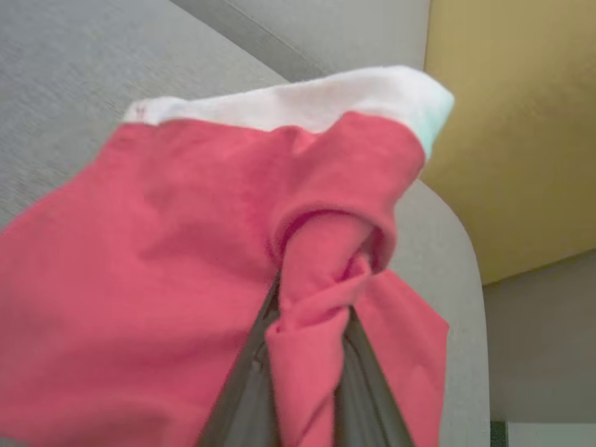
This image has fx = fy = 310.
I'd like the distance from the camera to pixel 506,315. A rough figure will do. It's 56 centimeters away.
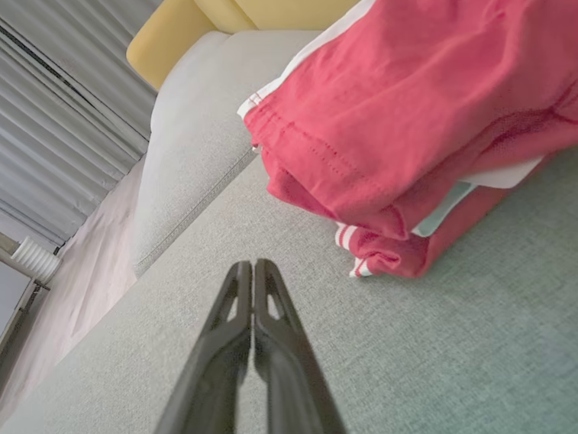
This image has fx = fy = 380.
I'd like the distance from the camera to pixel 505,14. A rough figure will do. It's 18 centimeters away.
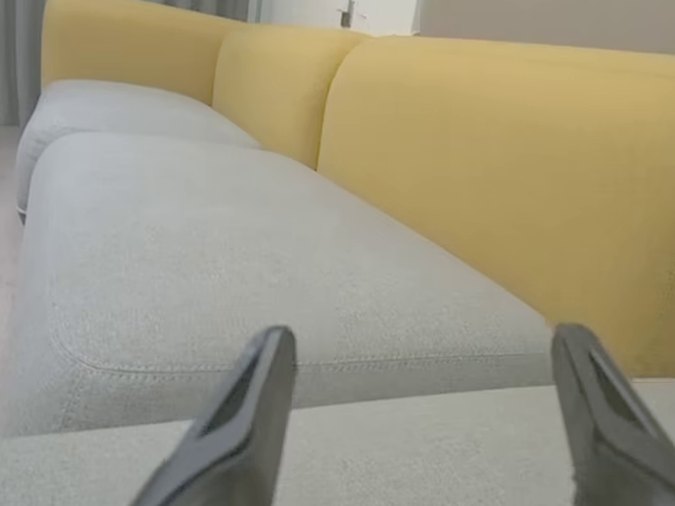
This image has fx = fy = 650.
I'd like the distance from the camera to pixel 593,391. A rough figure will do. It's 9 centimeters away.
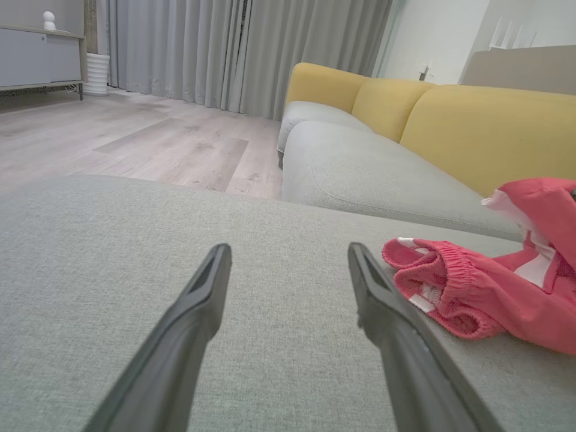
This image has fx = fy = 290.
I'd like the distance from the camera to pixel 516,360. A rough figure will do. It's 23 centimeters away.
